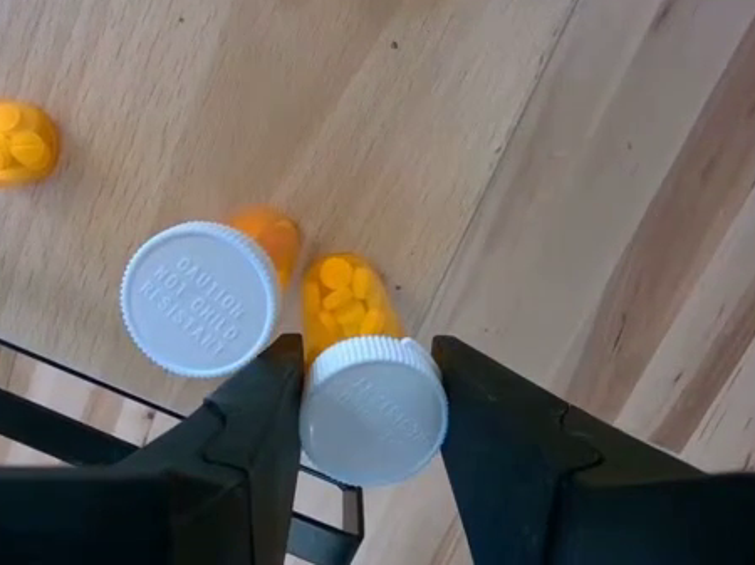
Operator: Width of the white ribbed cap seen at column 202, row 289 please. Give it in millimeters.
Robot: 27 mm
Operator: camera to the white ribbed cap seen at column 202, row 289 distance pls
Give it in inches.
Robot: 3.6 in
